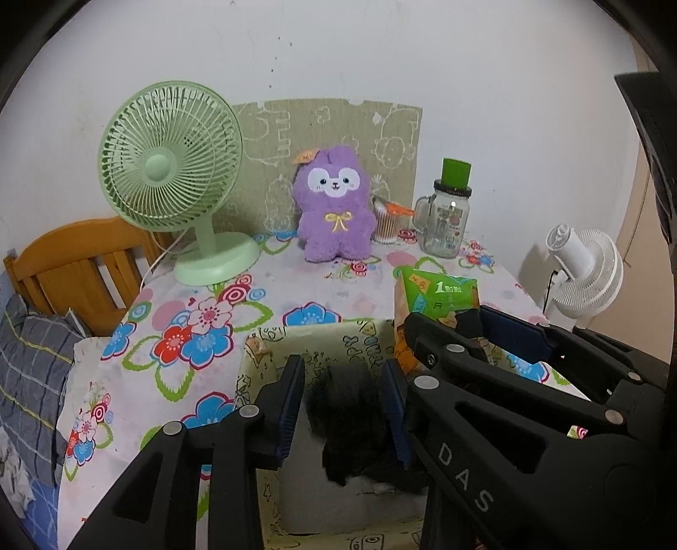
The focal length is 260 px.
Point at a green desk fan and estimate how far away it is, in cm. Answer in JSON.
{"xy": [169, 169], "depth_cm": 23.7}
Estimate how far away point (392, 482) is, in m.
0.169
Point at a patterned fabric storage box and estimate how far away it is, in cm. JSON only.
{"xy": [363, 334], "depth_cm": 19.3}
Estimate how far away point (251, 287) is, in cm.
38.8
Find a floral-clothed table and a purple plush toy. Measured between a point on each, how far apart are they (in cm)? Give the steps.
Floral-clothed table: at (296, 296), depth ~ 37.4 cm
Purple plush toy: at (334, 202), depth ~ 41.1 cm
Gap across the image ~ 16.4 cm
Depth gap = 41.1 - 37.4 = 3.7 cm
Total distance = sqrt(gap across the image**2 + depth gap**2) = sqrt(16.4**2 + 3.7**2) = 16.8 cm
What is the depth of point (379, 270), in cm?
43.0
